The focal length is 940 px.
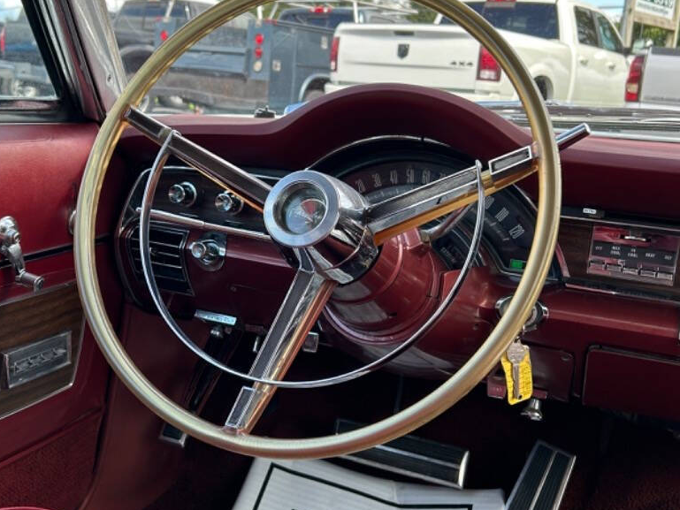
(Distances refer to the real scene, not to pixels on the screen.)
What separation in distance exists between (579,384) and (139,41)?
219 centimetres

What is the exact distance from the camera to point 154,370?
2.14 m

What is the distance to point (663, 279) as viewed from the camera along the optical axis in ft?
5.46

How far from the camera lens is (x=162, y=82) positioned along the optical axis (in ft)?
7.98

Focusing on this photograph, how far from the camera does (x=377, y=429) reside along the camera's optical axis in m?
1.08

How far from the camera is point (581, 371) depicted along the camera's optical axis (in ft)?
5.90

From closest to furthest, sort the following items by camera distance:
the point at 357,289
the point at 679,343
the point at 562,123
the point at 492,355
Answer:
the point at 492,355, the point at 357,289, the point at 679,343, the point at 562,123

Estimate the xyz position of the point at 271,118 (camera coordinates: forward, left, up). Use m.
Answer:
(1.77, 0.13, 0.26)

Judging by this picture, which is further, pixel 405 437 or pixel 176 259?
pixel 405 437

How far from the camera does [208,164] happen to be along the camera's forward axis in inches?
52.0

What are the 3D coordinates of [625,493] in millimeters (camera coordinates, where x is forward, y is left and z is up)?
(2297, -671, -564)

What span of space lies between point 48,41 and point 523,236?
38.7 inches

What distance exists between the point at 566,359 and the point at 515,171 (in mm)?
713

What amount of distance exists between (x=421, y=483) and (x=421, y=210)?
1220mm

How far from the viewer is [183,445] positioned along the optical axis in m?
2.26

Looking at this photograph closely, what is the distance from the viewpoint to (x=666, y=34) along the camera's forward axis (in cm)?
417

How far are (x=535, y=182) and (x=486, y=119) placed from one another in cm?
15

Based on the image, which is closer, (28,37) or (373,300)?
(373,300)

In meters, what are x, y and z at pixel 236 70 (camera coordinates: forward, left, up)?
(3.77, 0.42, 0.75)

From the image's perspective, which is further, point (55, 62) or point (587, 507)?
point (587, 507)

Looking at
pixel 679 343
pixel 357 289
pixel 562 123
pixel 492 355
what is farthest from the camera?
pixel 562 123

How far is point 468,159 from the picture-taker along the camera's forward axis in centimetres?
156

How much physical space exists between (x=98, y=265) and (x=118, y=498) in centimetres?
59
